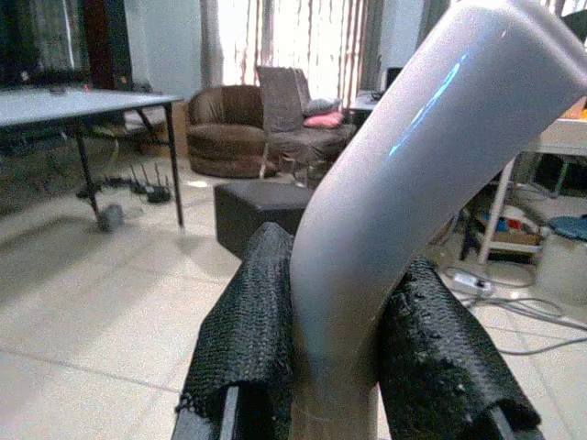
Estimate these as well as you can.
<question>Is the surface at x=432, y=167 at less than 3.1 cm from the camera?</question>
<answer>nope</answer>
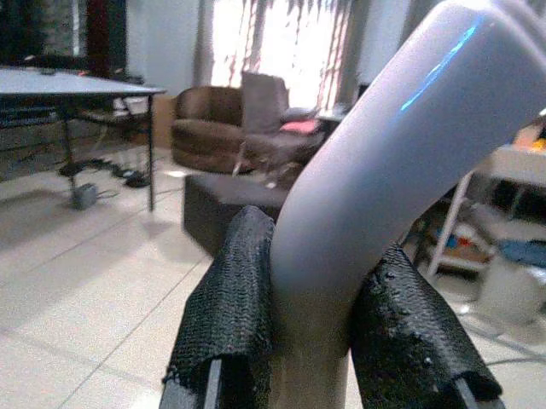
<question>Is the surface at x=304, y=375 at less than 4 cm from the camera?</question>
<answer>nope</answer>
